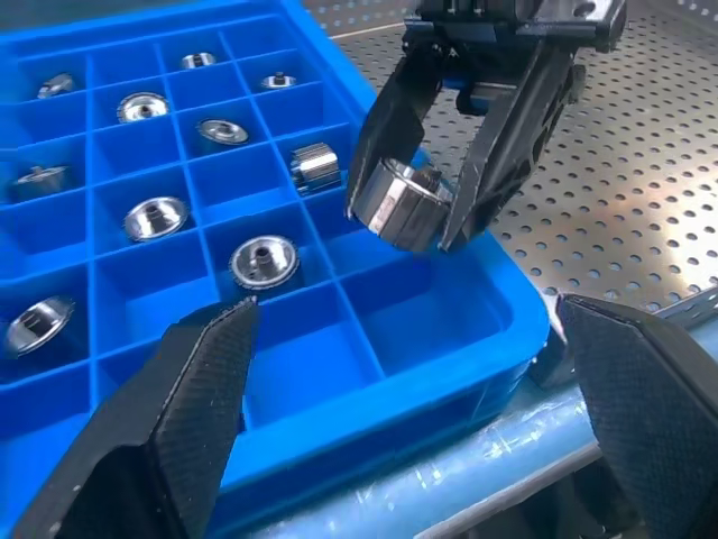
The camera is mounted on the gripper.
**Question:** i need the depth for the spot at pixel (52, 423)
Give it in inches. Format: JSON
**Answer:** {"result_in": 7.6}

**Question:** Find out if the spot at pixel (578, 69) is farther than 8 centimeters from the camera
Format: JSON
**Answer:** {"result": true}

